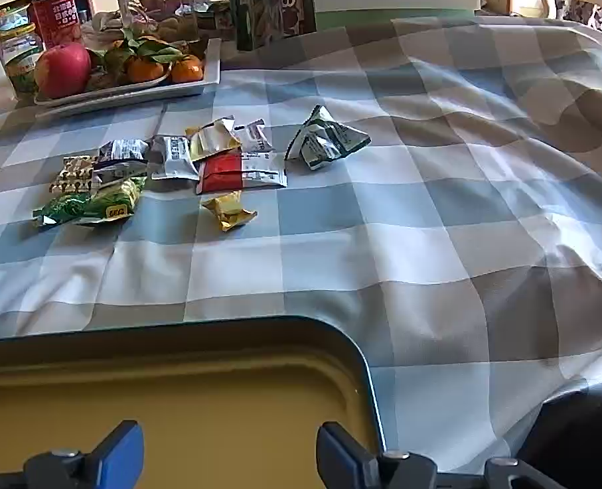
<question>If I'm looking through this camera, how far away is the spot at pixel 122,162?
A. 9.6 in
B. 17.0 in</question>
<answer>B.</answer>
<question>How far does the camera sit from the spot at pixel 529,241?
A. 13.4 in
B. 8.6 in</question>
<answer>A.</answer>
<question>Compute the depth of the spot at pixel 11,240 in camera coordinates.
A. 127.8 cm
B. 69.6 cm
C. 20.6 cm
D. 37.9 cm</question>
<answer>D.</answer>
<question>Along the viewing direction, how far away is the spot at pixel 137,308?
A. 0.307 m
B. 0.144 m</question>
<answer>A.</answer>
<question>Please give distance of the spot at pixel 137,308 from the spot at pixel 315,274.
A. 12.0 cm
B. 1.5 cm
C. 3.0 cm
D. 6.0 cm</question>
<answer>A.</answer>
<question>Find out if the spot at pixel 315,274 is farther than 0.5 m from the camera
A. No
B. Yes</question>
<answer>A.</answer>
